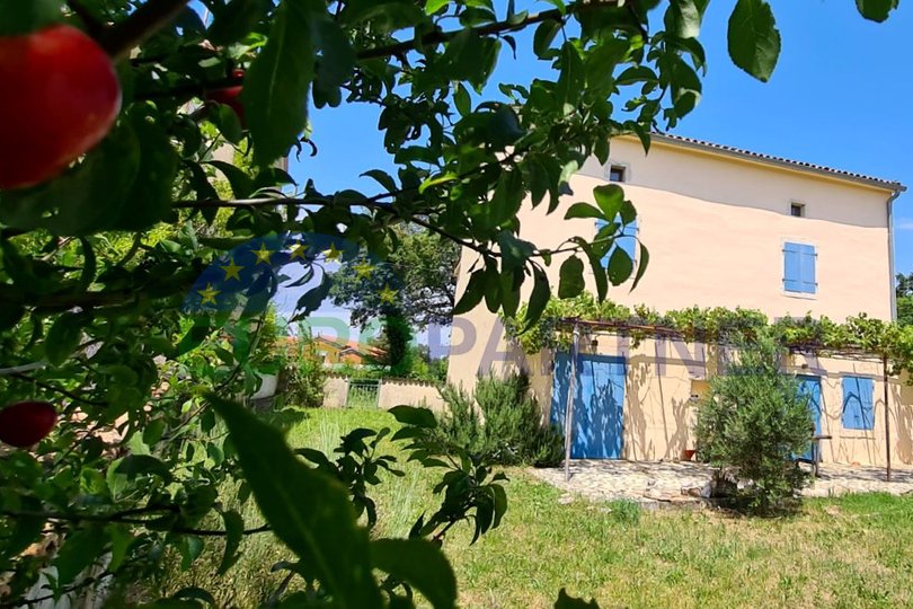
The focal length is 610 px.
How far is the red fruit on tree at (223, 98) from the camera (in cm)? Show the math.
Endpoints: (243, 70), (243, 125)
Actual span ~ 6.3 cm
Span in the image = 125 - 70 = 55 px
Depth = focal length * actual span / span in the image = 610 * 6.3 / 55 = 69.9 cm
